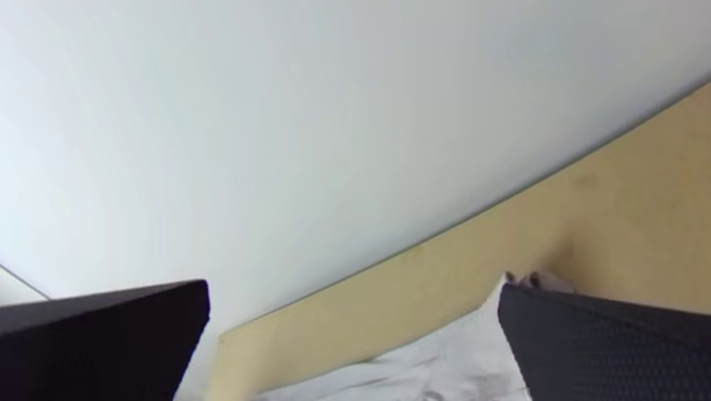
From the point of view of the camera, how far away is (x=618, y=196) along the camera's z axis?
53.0cm

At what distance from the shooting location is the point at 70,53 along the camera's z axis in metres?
0.543

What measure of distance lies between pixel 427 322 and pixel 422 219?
0.579 feet

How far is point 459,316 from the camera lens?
2.038 feet

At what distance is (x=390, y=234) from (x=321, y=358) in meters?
0.249

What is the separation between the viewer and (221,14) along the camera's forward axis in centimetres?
50.9

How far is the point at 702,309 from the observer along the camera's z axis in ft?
1.220

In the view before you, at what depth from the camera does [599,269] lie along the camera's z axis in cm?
49.9

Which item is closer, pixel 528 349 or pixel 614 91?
pixel 528 349

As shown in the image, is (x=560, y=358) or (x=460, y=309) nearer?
(x=560, y=358)

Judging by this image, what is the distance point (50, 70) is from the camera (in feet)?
1.841

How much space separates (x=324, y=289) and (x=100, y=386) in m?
0.835

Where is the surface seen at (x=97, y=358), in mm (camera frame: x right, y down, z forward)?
(-42, 26, 64)

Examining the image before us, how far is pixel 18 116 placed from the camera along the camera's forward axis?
0.622 meters

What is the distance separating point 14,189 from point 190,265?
0.410 metres

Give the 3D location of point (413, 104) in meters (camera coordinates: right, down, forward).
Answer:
(0.076, -0.126, 0.599)

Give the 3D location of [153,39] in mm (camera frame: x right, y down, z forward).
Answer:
(-262, -205, 533)

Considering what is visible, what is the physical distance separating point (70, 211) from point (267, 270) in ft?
1.355

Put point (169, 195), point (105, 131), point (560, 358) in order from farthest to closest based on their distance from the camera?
point (169, 195), point (105, 131), point (560, 358)

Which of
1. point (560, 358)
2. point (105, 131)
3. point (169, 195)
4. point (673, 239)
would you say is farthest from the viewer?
point (169, 195)

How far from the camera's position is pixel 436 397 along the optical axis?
0.564 metres

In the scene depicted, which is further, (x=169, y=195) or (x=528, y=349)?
(x=169, y=195)

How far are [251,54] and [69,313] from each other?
1.766 feet
